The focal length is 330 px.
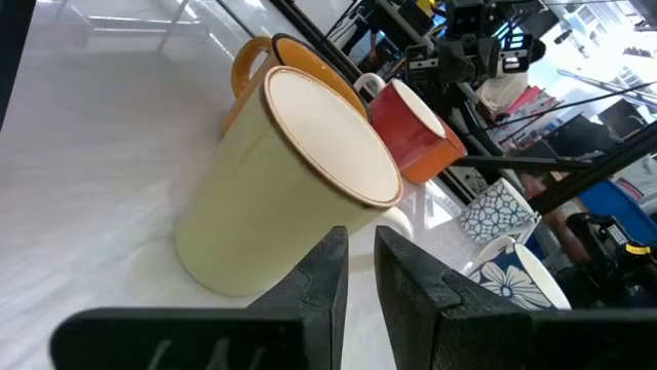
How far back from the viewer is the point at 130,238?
194mm

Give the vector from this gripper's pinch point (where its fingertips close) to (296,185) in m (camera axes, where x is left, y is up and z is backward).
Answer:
(0.025, 0.020, -0.037)

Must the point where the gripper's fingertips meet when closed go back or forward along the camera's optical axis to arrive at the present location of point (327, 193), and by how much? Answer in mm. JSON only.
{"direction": "forward", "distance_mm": 35}

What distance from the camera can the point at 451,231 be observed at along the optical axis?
1.878 feet

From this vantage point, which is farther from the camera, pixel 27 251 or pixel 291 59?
pixel 291 59

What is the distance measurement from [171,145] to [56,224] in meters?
0.107

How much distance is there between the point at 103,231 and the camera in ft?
0.609

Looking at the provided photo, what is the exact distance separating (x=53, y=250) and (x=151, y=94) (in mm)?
164

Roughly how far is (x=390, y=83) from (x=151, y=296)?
0.311m

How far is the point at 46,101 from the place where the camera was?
21.1 centimetres

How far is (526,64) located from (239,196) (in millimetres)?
512

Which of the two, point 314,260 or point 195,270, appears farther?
point 195,270

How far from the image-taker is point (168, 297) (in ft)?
0.618

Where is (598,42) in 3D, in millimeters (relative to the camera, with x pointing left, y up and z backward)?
(-3217, 1747, -3950)

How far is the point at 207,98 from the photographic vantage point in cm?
33.5

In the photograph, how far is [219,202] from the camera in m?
0.173

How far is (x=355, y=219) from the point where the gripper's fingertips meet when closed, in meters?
0.050

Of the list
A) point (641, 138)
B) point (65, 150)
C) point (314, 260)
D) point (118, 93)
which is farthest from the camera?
point (641, 138)

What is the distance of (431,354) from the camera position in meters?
0.062

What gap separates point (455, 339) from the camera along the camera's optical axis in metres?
0.052

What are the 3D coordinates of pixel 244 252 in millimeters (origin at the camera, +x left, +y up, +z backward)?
(47, -35, -180)

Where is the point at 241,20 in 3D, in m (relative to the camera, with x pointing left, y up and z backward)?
(0.142, 0.266, -0.524)

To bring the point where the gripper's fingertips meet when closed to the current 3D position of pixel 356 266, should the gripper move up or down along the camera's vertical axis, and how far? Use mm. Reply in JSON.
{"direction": "down", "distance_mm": 58}

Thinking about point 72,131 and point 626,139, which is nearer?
point 72,131

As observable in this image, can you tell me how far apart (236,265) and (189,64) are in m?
0.256

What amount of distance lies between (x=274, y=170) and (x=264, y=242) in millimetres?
45

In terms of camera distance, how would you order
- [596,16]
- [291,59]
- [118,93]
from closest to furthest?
[118,93] < [291,59] < [596,16]
